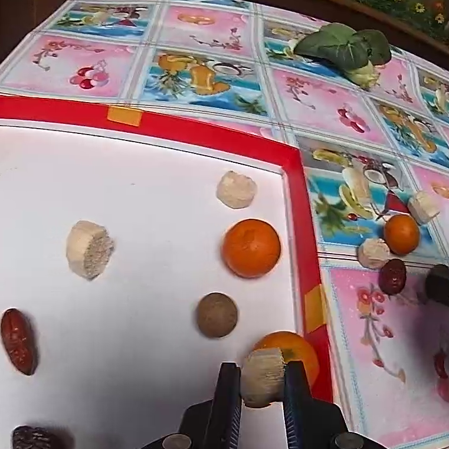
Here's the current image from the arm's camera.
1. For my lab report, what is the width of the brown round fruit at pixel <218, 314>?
2.1cm
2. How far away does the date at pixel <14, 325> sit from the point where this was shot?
14.0cm
